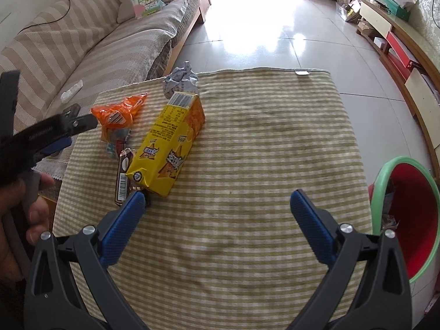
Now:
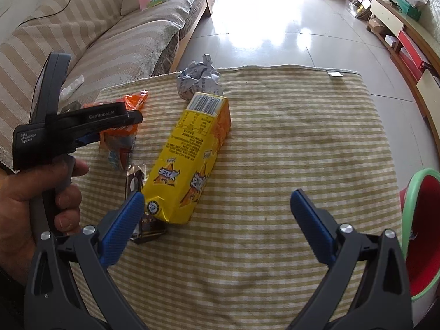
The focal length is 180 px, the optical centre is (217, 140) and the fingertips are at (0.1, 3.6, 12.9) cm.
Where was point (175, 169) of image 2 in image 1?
[155, 147]
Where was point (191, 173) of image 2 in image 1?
[167, 150]
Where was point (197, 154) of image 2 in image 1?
[172, 136]
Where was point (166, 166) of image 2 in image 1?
[149, 145]
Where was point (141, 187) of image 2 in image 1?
[130, 164]
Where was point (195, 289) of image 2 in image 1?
[171, 255]
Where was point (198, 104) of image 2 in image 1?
[175, 100]
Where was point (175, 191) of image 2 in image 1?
[154, 163]
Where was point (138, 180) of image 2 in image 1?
[129, 159]
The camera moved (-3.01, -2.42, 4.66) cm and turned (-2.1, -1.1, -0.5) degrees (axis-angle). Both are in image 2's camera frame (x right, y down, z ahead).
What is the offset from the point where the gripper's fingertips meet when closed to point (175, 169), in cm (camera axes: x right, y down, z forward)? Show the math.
In image 1: (155, 147)
Lens distortion: small
Without the rotation = (155, 147) rotated by (2.1, 1.1, 0.5) degrees = (159, 140)
Disparity in y = 140 - 169 = -29 px
Pixels from centre = 140 - 140 = 0 px
Depth = (focal length · move down - pixels from centre · move ahead) / disparity = (180 · (-2.42) - 0 · 4.66) / (-29) = (-435.6 - 0) / (-29) = -435.6 / (-29) = 15.0 cm
Right of the camera ≈ -3.7 cm
Down from the camera ≈ 2.5 cm
Offset = (right, down, depth) - fingertips = (-3.7, 2.5, 15.0) - (0.1, 3.6, 12.9) = (-3.8, -1.1, 2.1) cm
Would the fingertips close on that exact spot? no
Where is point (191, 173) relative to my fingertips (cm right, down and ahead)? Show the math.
In image 1: (167, 150)
Lens distortion: small
Without the rotation = (167, 150) rotated by (2.1, 1.1, 0.5) degrees = (171, 143)
Disparity in y = 143 - 173 = -30 px
Pixels from centre = 143 - 140 = 3 px
Depth = (focal length · move down - pixels from centre · move ahead) / disparity = (180 · (-2.42) - 3 · 4.66) / (-30) = (-435.6 - 13.98) / (-30) = -449.58 / (-30) = 15.0 cm
Right of the camera = (x - centre x) · depth / focal length = (191 - 217) · 15.0 / 180 = -2.2 cm
Down from the camera = (y - centre y) · depth / focal length = (173 - 140) · 15.0 / 180 = 2.8 cm
Offset = (right, down, depth) - fingertips = (-2.2, 2.8, 15.0) - (0.1, 3.6, 12.9) = (-2.3, -0.8, 2.1) cm
Would the fingertips close on that exact spot? no
